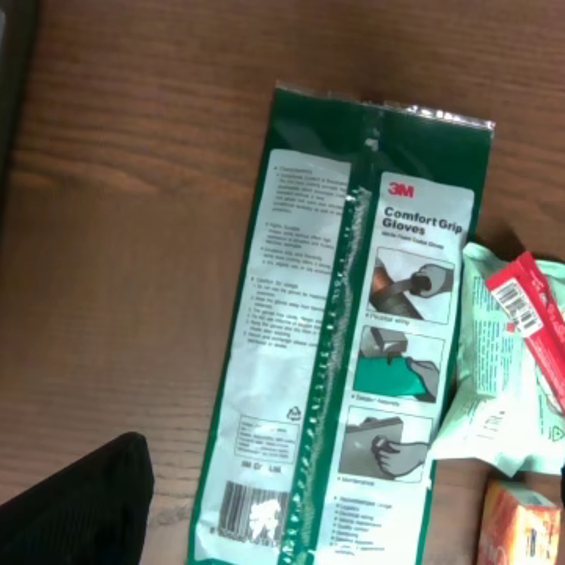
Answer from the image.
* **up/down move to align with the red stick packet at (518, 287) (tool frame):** 5.5 cm down
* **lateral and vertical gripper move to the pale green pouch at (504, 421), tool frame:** 8.4 cm right and 12.2 cm down
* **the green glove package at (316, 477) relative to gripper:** 2.1 cm left, 15.4 cm down and 14.0 cm forward
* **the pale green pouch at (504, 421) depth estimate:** 28.5 cm
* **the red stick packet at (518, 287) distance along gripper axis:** 18.4 cm
